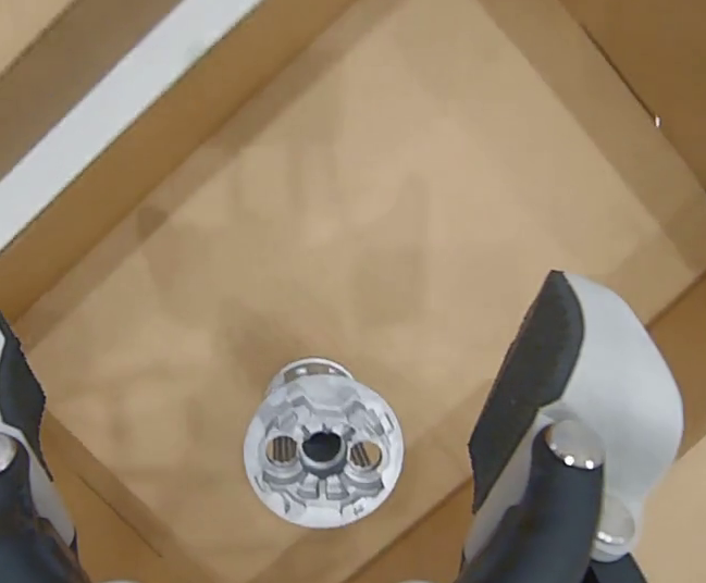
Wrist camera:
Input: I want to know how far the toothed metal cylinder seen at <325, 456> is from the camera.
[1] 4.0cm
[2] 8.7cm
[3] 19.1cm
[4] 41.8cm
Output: 3
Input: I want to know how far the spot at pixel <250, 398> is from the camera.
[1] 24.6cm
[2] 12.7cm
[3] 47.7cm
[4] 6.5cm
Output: 1
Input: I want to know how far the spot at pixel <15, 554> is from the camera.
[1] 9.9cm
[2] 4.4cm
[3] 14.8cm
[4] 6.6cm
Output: 4
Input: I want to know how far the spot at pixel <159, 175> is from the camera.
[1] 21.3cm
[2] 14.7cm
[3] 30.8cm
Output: 1
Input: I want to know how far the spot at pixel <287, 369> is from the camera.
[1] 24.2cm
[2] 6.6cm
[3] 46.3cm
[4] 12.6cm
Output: 1
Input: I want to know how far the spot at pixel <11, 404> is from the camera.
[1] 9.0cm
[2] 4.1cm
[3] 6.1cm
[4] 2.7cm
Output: 1
